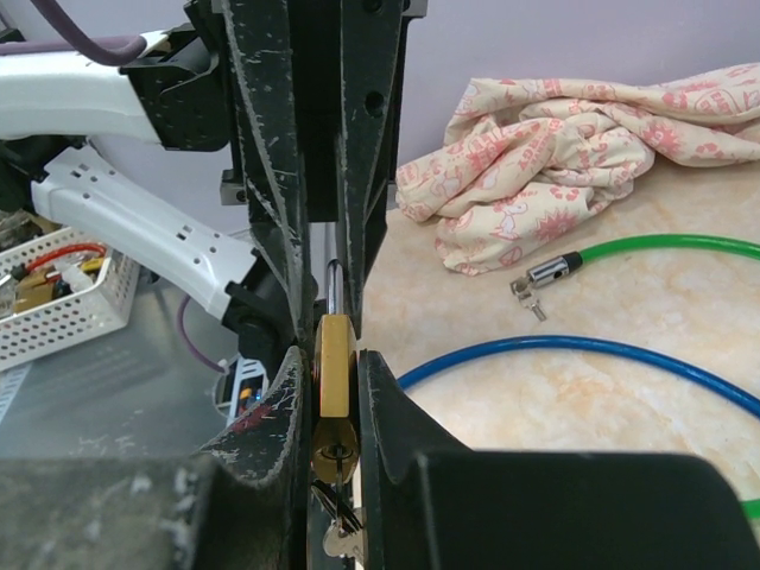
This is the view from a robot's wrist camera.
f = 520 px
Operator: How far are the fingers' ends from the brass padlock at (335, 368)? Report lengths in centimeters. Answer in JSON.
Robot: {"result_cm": 2.7}
